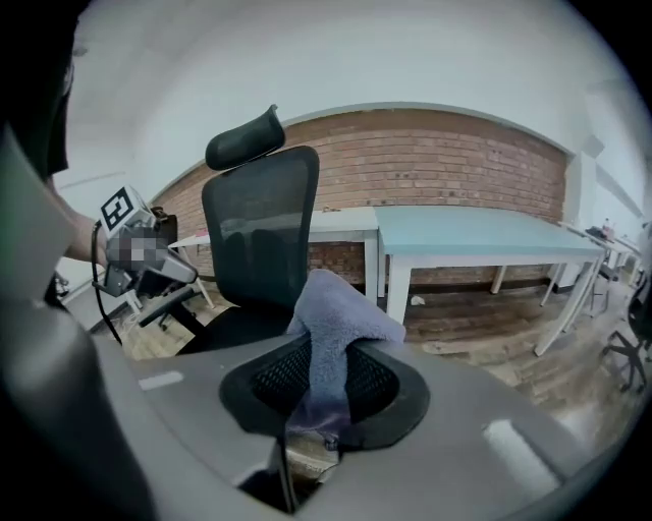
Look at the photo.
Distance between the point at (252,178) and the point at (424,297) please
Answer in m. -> 1.406 m
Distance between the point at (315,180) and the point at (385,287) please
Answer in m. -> 1.086 m
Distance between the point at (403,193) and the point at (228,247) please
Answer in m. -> 1.071 m
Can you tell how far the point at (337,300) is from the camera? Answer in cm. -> 10.0 cm
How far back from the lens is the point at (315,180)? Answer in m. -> 0.386 m
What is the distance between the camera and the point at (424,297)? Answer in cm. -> 116.0 cm
